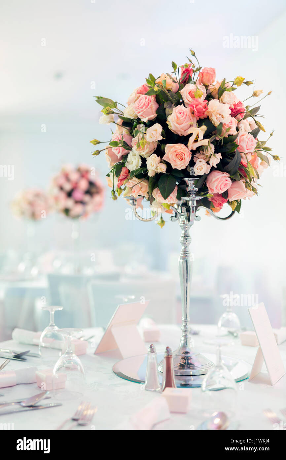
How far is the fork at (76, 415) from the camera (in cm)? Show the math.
Endpoints: (59, 430), (87, 403)
Actual size ≈ 9.5 cm
Apparent size = √((87 − 59)² + (430 − 403)²) = 39 px
Focal length ≈ 400 px
Depth = focal length × actual size / apparent size = 400 × 9.5 / 39 = 97.4 cm
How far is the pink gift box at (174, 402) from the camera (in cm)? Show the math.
Endpoints: (162, 396), (190, 396)
Actual size ≈ 7.1 cm
Apparent size = 190 − 162 = 28 px
Depth = focal length × actual size / apparent size = 400 × 7.1 / 28 = 101.4 cm
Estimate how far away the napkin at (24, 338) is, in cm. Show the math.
Endpoints: (11, 334), (39, 339)
Actual size ≈ 12.9 cm
Apparent size = √((39 − 11)² + (339 − 334)²) = 28 px
Depth = focal length × actual size / apparent size = 400 × 12.9 / 28 = 184.3 cm
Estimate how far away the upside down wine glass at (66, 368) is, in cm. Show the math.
Endpoints: (69, 328), (68, 400)
Actual size ≈ 20.8 cm
Apparent size = √((69 − 68)² + (400 − 328)²) = 72 px
Depth = focal length × actual size / apparent size = 400 × 20.8 / 72 = 115.6 cm
